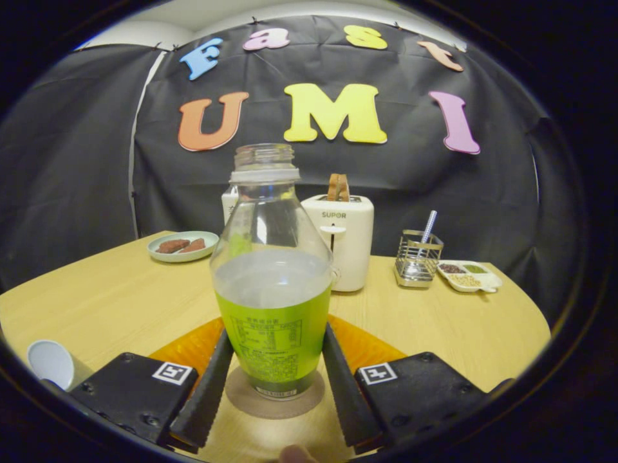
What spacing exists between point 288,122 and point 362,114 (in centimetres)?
24.5

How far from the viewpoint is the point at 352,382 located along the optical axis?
0.064 m

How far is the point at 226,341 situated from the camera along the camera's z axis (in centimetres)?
10.4

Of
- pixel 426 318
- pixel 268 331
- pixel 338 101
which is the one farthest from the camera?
pixel 338 101

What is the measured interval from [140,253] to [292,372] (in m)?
0.648

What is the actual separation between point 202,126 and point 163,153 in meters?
0.216

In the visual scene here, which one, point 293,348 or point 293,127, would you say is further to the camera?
point 293,127

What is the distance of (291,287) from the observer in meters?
0.089

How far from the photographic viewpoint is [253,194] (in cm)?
9.4

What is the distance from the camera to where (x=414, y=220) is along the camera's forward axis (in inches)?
23.54

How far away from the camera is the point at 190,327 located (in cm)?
22.5

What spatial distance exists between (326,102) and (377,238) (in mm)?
535

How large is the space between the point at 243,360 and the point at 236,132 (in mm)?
734

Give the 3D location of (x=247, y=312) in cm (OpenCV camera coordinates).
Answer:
(-2.7, 4.3, 8.6)

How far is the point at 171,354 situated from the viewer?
71 millimetres

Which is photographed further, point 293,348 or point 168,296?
point 168,296

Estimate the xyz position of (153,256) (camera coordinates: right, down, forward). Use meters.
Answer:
(-0.408, 0.075, 0.433)

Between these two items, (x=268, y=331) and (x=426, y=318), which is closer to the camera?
(x=268, y=331)

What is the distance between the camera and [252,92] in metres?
0.569

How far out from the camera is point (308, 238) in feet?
0.326

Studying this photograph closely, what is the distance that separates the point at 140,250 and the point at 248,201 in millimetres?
679

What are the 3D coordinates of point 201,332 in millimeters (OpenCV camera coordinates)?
(-65, 74, 103)

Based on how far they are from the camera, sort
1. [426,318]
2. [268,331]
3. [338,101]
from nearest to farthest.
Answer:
[268,331] < [426,318] < [338,101]
